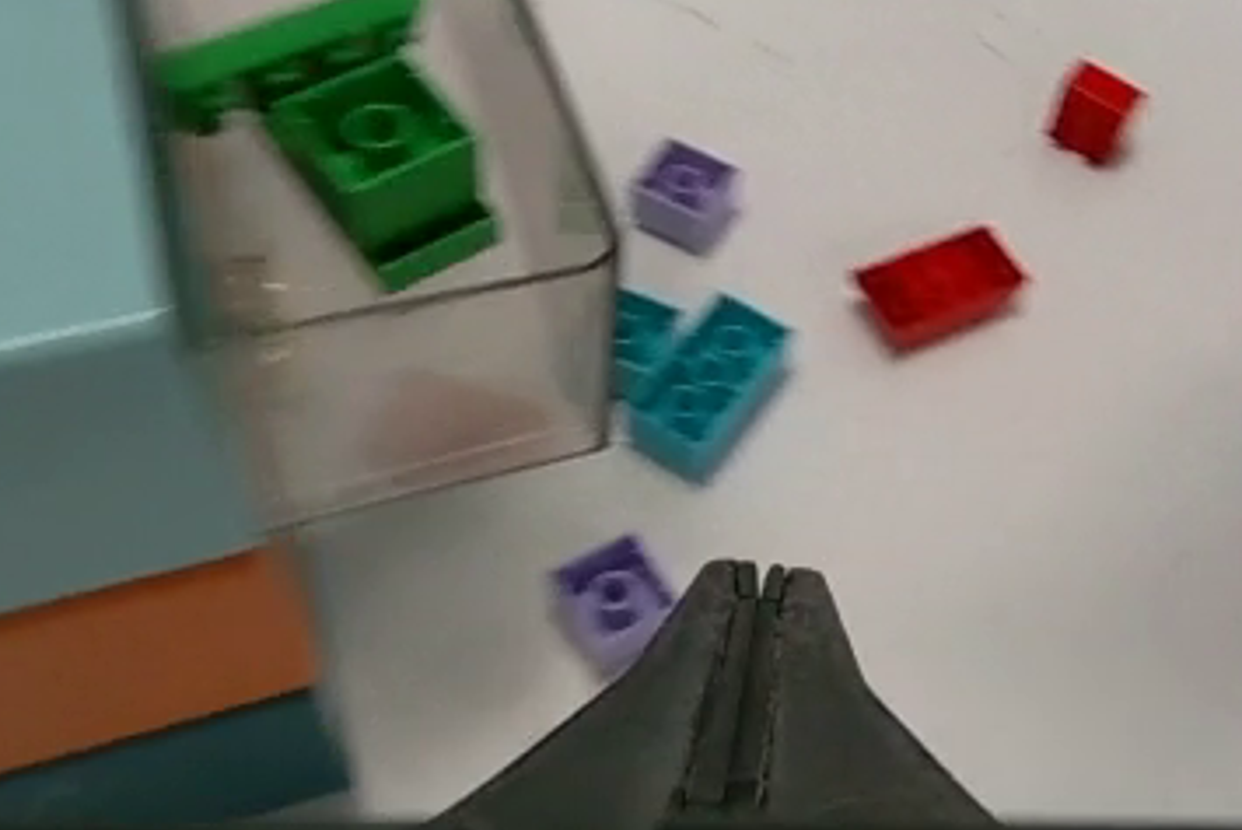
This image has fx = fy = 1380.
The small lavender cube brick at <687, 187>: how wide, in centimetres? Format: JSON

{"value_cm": 4}

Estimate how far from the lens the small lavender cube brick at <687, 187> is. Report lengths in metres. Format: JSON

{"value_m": 0.54}

